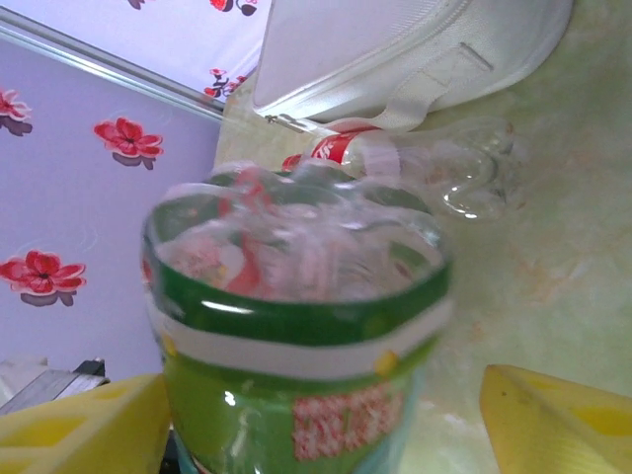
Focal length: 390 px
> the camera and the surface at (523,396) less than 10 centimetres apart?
Yep
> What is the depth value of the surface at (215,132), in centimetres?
Around 81.0 centimetres
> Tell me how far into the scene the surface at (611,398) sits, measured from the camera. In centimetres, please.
Around 7.1 centimetres
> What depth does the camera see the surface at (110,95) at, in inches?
Around 27.4 inches
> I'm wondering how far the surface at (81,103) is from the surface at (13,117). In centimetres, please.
Around 10.3 centimetres
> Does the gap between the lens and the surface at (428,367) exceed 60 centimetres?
Nope
